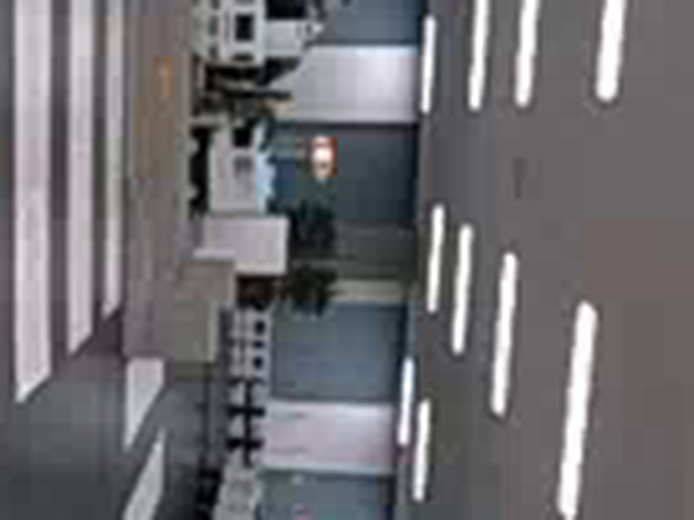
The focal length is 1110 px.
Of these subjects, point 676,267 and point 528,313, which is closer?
point 676,267

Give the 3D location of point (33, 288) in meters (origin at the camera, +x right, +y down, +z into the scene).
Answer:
(-1.230, 0.106, 4.219)

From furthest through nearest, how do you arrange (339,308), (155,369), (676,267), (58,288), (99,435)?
(339,308) > (155,369) > (99,435) > (676,267) > (58,288)

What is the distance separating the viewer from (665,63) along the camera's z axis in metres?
5.566

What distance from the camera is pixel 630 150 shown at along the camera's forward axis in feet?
19.897

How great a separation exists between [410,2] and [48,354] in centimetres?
819.4

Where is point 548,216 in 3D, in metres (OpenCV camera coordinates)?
(1.263, -0.271, 7.727)

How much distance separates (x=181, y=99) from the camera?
24.957ft

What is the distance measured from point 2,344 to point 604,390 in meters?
3.541

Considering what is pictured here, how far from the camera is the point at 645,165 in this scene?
5.796 m

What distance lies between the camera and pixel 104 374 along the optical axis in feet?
19.327

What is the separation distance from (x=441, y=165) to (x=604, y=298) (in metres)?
4.765

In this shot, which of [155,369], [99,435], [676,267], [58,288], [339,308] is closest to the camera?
[58,288]

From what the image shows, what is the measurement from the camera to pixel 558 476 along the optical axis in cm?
702.4

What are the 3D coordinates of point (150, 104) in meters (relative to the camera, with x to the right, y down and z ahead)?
(-1.237, -0.974, 6.898)

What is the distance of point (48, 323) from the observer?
4.511 m

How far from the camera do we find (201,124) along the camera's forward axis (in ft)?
30.015

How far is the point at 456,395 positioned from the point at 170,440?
2905 mm

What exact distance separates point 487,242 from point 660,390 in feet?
14.933

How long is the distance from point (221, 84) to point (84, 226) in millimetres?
4685

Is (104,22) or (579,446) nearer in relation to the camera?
(104,22)

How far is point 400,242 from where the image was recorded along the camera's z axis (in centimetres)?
1172.2

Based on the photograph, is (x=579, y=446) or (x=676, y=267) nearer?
(x=676, y=267)
